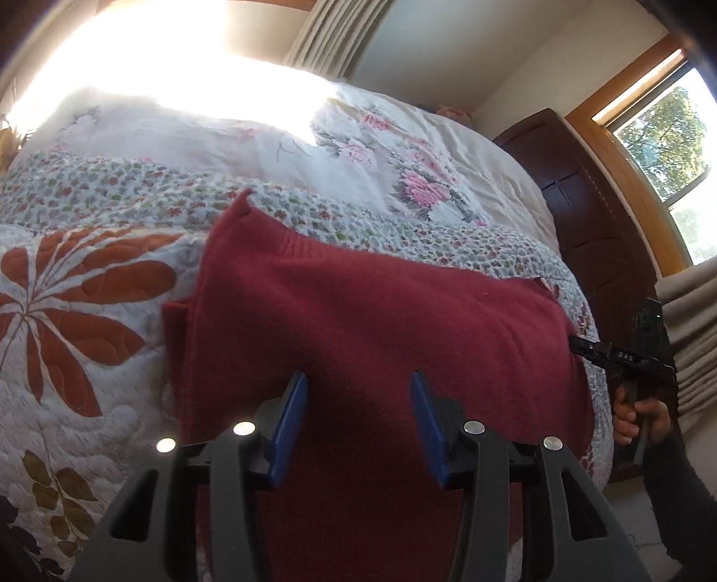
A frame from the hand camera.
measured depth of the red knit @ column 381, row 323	6.4 in
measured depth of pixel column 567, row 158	32.9 in
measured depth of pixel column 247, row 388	4.5 in
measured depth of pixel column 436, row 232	16.5 in
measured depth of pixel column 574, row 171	32.0 in
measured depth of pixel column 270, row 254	6.7 in
